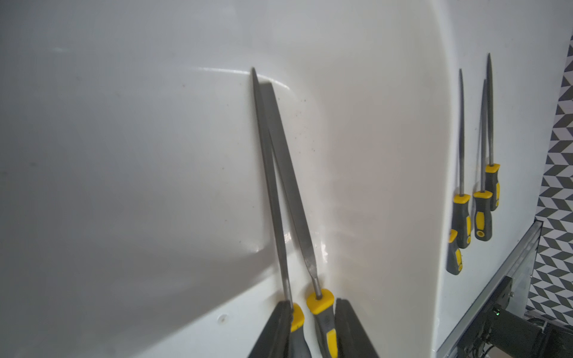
What's the range from the camera to the file at [272, 192] (cm)? Return JSON. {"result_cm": 10.4}
What's the range from the camera to the surface at [232, 271] (cm)? Return JSON. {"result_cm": 10.9}
What's the range from the camera to the surface at [103, 42] (cm)? Return JSON. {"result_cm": 6.7}
What's the range from the camera to the surface at [352, 241] (cm)? Return JSON. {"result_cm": 12.1}
